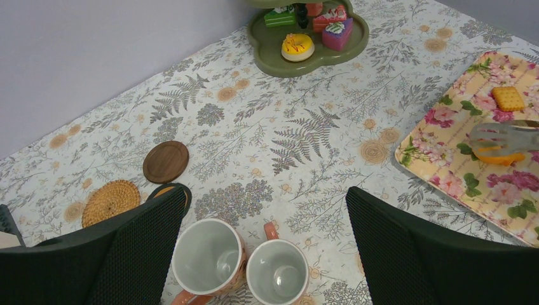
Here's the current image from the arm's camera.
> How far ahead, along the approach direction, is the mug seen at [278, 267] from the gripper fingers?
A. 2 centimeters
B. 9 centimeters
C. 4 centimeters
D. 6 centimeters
C. 4 centimeters
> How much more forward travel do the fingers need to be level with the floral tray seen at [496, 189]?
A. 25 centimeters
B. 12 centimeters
B. 12 centimeters
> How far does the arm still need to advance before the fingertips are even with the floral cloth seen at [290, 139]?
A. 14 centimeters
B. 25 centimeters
B. 25 centimeters
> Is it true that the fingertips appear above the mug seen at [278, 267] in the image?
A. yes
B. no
A. yes
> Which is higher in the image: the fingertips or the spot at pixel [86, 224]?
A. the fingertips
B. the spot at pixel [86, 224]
A. the fingertips
